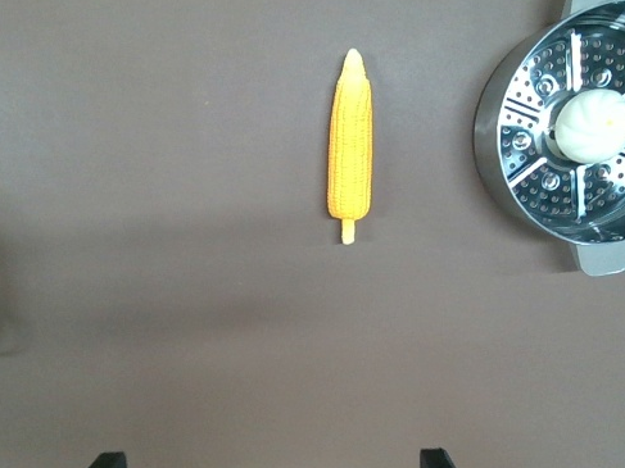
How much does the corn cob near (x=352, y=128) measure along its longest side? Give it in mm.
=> Estimated 211 mm.
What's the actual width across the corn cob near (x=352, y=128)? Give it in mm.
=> I'd put it at 46 mm.
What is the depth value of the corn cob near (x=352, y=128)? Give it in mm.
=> It's roughly 530 mm from the lens.
